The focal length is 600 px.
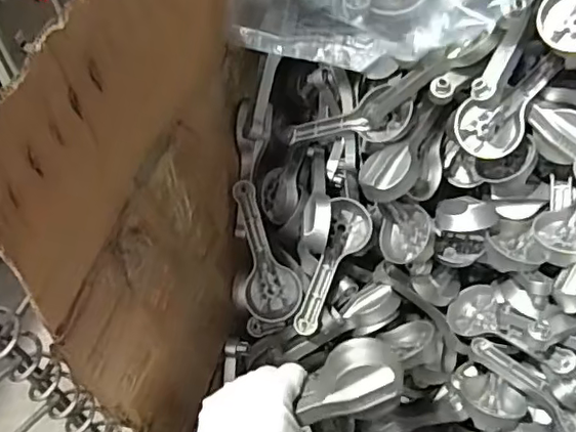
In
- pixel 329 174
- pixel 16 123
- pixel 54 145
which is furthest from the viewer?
pixel 329 174

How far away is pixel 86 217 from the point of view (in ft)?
1.242

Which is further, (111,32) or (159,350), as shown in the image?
(159,350)

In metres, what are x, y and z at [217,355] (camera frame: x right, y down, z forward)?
(-0.069, 0.138, 0.590)

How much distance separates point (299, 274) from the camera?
607 mm

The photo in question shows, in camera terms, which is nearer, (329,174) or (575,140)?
(575,140)

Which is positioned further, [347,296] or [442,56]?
[347,296]

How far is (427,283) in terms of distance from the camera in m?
0.589

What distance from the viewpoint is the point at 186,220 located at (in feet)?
1.662

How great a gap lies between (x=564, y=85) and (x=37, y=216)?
43.8 cm

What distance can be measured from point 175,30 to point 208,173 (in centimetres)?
13.8

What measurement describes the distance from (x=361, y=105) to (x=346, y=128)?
0.086 feet

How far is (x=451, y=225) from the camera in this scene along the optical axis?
1.788 feet

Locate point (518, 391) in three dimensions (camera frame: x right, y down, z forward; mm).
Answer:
(209, 160, 545)

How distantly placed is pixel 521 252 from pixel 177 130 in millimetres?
322

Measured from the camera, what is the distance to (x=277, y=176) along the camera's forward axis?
62.9 cm

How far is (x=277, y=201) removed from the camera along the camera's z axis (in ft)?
2.074

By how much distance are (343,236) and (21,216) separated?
351 mm

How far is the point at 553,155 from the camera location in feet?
1.784

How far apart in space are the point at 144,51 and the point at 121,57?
2.9 cm

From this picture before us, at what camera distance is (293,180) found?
0.641 metres

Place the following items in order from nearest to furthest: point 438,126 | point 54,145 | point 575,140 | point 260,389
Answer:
point 54,145 < point 260,389 < point 575,140 < point 438,126

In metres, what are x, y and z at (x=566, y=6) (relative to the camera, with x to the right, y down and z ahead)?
(0.218, -0.164, 0.469)
